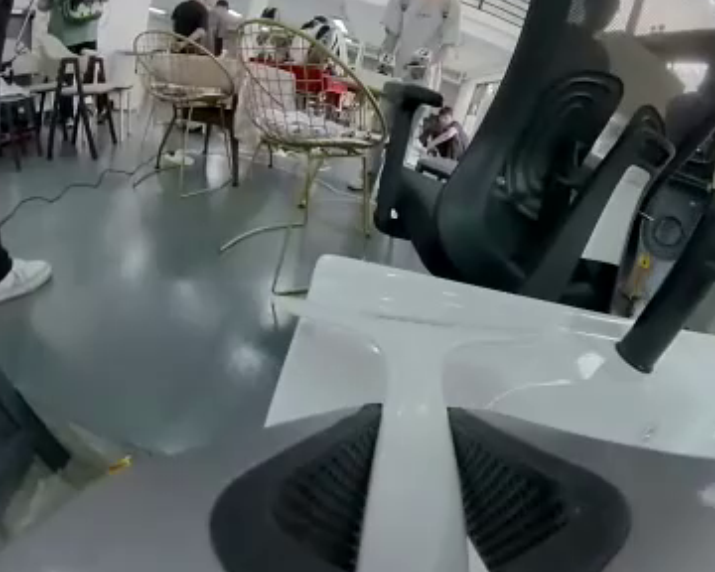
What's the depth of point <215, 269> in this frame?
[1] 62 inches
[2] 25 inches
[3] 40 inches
[3]
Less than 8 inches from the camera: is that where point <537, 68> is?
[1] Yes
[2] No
[2]
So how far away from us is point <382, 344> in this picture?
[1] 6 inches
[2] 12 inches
[1]
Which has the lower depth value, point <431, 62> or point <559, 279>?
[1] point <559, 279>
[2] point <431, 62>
[1]
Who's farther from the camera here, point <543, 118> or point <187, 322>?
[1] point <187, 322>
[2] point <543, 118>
[1]
